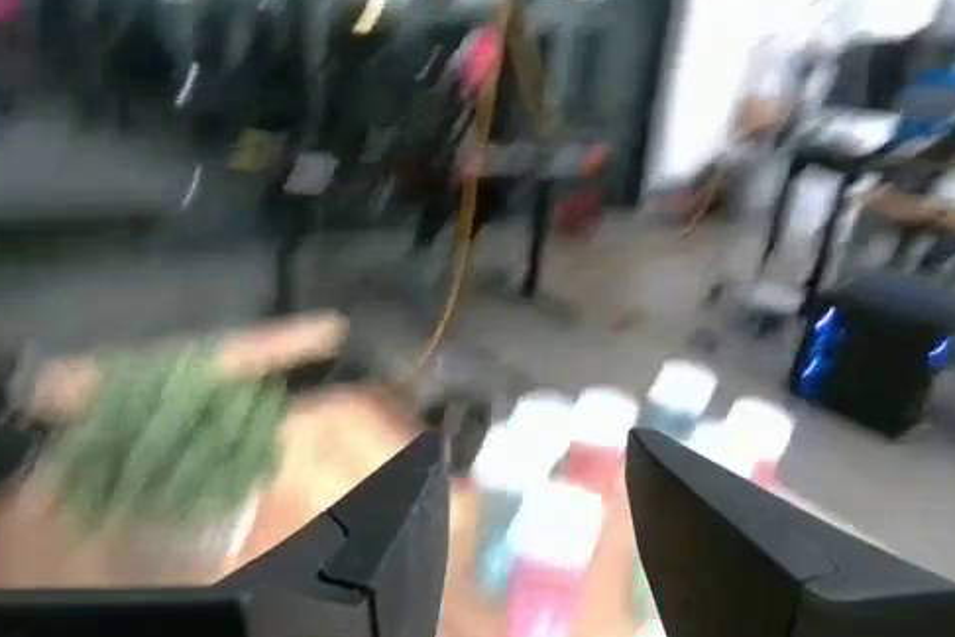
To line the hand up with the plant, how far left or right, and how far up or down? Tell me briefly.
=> Translate 203 mm left and 141 mm down.
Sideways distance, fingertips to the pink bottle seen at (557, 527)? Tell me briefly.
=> It's 11 mm right.
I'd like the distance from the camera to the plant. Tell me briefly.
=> About 379 mm.
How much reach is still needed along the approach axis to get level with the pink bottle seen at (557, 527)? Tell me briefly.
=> It's 73 mm.
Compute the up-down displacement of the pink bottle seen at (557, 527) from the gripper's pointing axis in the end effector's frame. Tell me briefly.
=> Jog 70 mm down.
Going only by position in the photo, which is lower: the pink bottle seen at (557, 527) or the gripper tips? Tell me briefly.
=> The pink bottle seen at (557, 527) is lower in the photo.
